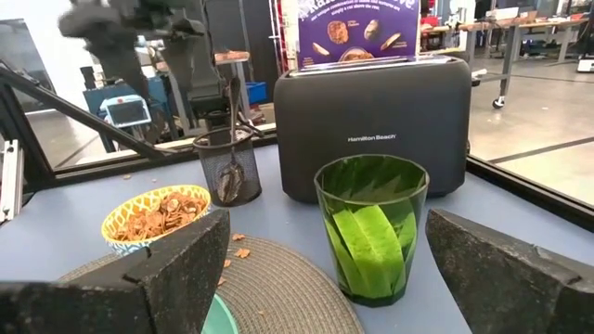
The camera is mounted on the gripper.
Next, the distance between the surface at x=149, y=131 and the surface at x=98, y=87. Report lengths in inches. A rough figure will do. Just the number. Answer: 20
So how far away from us is the surface at x=323, y=119 in this picture (inches)? A rough figure will do. Just the number. Answer: 14
What distance separates the surface at x=232, y=241 from the camera (inches)? A rough figure will do. Just the number. Answer: 14
Range to the surface at x=109, y=283 (inches)? A rough figure will do. Just the number. Answer: 2
